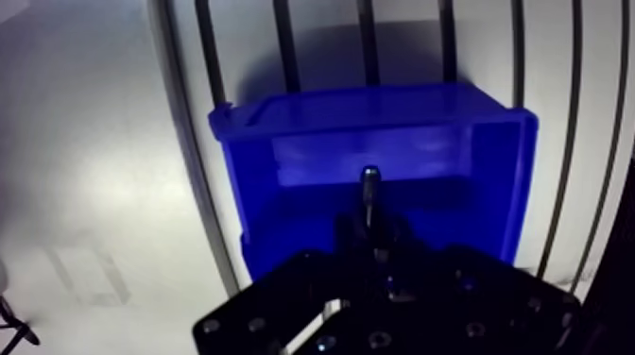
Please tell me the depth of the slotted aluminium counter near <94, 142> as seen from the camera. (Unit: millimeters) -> Around 244 mm.
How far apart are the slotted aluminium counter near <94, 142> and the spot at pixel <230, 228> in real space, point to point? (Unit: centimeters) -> Around 12.7 cm.
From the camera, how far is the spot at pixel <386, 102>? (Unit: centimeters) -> Around 18.3 cm.
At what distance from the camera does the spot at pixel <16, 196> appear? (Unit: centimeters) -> Around 28.0 cm.
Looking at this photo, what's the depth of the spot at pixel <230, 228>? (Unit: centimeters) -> Around 27.7 cm.
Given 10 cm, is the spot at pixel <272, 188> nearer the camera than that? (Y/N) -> N.
